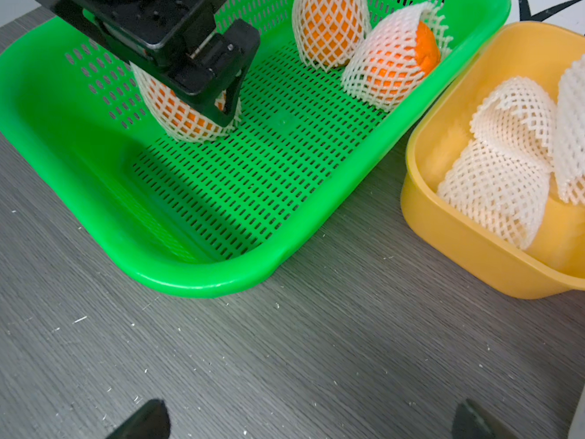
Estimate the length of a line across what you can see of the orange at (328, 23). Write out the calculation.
Physical size ≈ 5.9 cm
Edge pixels: (302, 26), (361, 21)
Size in pixels = √((361 - 302)² + (26 - 21)²) = 59 px
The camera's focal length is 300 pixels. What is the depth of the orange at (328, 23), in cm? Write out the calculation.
Distance from the camera = focal length · physical size / size in pixels = 300 · 5.9 / 59 = 30.0 cm
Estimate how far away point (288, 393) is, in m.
0.21
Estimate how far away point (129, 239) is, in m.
0.15
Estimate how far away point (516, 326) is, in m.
0.23
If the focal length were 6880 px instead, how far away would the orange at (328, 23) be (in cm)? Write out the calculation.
Distance from the camera = focal length · physical size / size in pixels = 6880 · 5.9 / 59 = 688.0 cm
